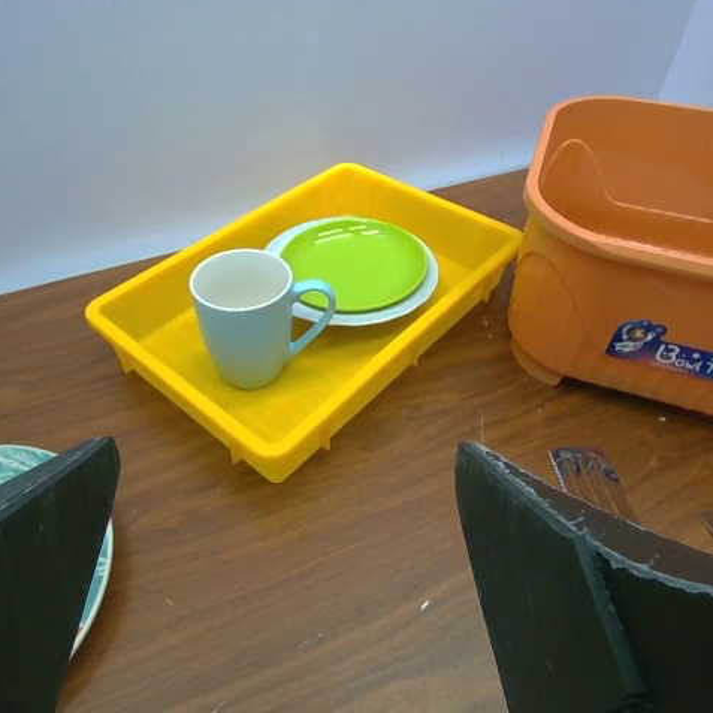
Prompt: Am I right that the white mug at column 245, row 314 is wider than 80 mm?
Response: yes

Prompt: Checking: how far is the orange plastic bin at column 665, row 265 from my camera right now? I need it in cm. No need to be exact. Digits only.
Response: 38

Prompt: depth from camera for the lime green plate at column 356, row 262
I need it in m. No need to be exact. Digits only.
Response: 0.59

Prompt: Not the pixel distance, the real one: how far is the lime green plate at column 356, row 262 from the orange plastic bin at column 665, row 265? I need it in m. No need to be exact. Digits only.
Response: 0.29

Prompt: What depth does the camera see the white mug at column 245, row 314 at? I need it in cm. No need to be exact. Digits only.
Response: 45

